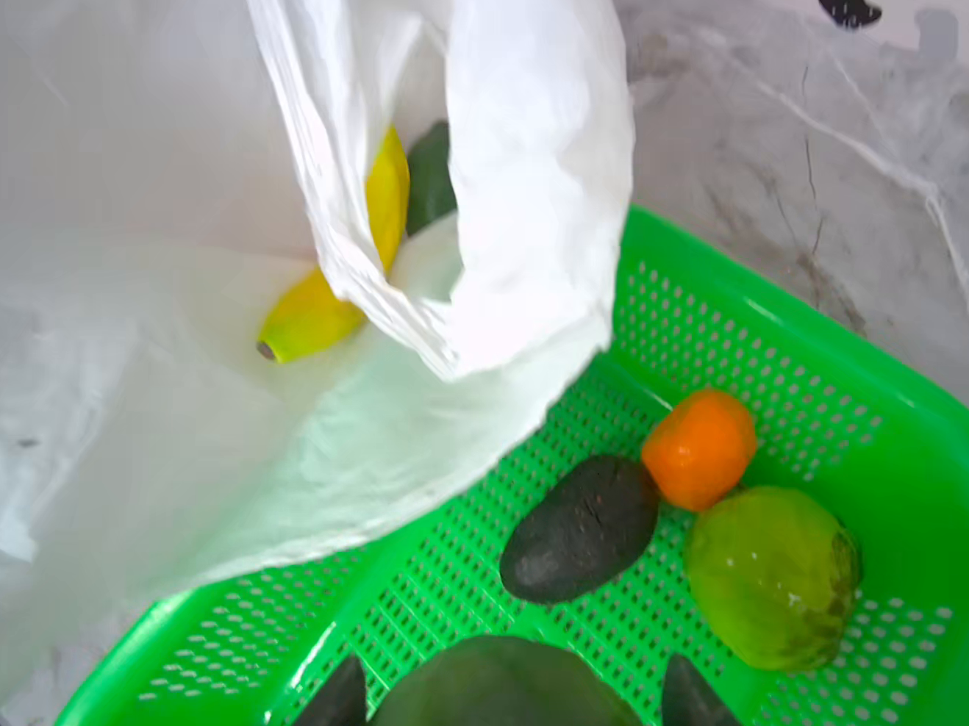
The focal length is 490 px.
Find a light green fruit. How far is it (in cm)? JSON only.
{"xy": [773, 556], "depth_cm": 21.0}
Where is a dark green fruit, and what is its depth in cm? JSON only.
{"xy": [587, 531], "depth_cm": 24.2}
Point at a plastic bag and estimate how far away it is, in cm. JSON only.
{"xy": [72, 455], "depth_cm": 15.3}
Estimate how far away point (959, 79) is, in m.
0.358
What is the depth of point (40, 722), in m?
0.297
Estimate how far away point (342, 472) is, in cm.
18.0
